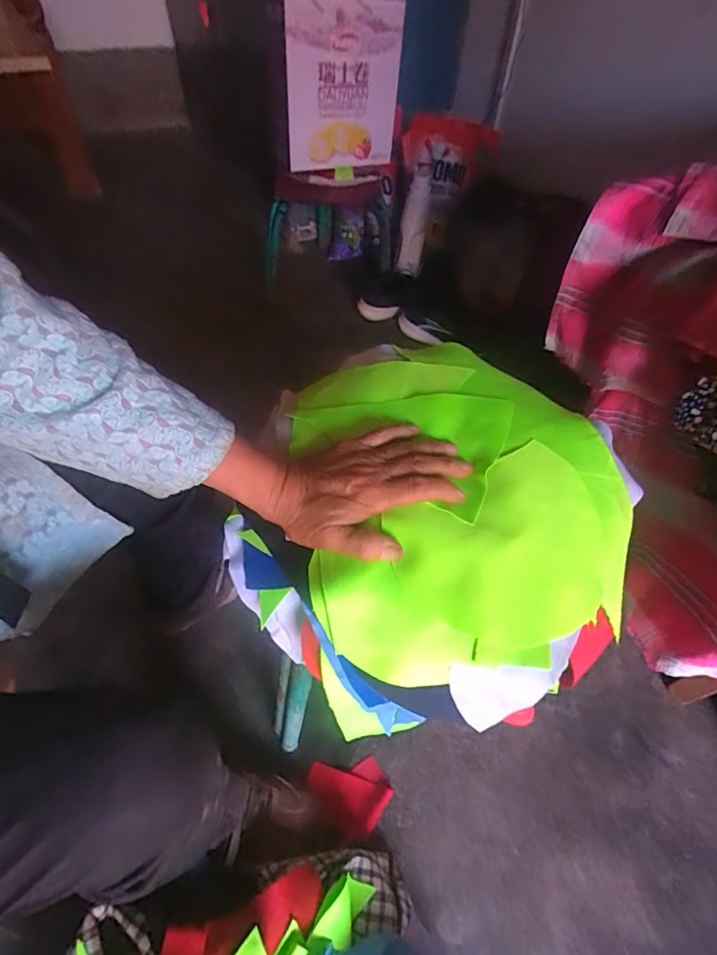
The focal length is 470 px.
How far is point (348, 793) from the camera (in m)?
0.634
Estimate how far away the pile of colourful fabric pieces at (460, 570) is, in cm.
42.4
